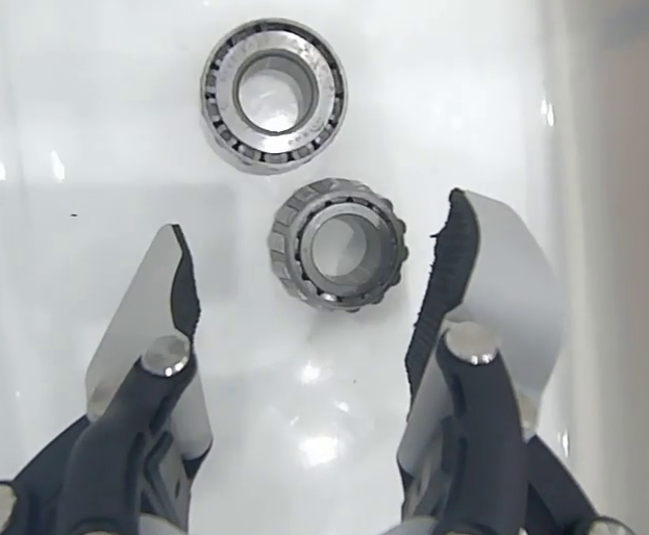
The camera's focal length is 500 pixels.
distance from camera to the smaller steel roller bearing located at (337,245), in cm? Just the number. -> 14.6
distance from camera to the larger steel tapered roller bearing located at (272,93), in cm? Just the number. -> 13.3
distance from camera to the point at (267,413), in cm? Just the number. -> 15.4
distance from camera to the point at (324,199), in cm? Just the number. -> 13.5
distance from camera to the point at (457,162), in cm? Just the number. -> 15.1
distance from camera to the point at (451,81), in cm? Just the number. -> 14.6
